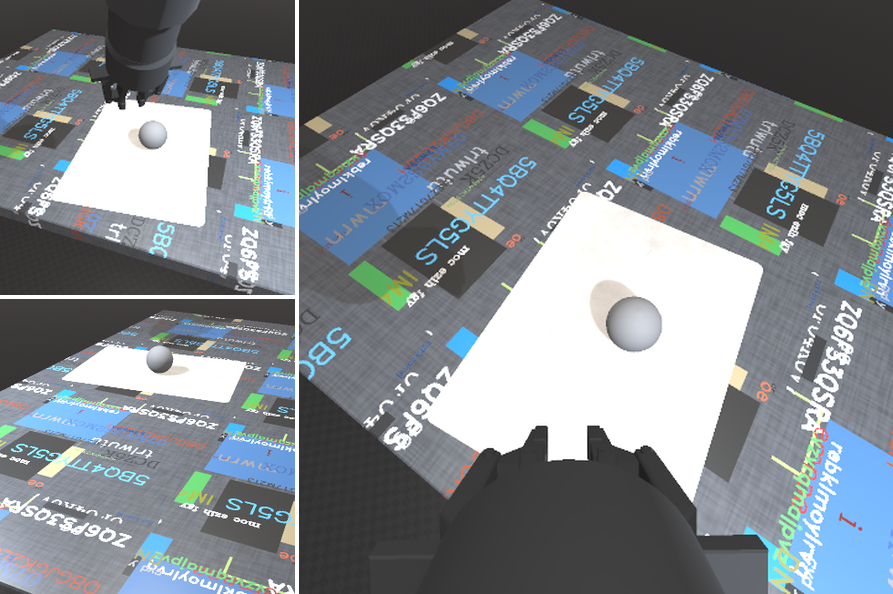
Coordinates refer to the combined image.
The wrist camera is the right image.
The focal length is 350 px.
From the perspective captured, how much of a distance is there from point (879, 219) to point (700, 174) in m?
0.247

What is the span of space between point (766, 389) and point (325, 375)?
0.447m

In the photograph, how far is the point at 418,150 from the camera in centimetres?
48.9

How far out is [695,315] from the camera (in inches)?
16.27

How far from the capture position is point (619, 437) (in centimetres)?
34.0

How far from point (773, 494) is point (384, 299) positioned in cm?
43.4

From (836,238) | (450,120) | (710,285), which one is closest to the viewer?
(710,285)

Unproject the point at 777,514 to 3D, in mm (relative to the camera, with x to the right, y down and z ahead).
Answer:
(159, 192, 328)

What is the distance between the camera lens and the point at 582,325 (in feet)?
1.280

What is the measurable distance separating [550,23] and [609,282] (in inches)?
23.03

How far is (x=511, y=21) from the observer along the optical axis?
0.675 meters

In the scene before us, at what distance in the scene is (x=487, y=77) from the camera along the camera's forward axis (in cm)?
58.5

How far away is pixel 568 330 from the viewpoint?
38.5 cm

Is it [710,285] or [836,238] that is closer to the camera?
[710,285]

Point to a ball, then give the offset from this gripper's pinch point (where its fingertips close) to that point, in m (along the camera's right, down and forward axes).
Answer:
(633, 324), offset (0.048, -0.038, 0.179)

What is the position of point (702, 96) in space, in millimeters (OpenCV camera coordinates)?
(178, -340, 617)

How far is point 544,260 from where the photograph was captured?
42.5 centimetres

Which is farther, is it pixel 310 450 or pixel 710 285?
pixel 310 450
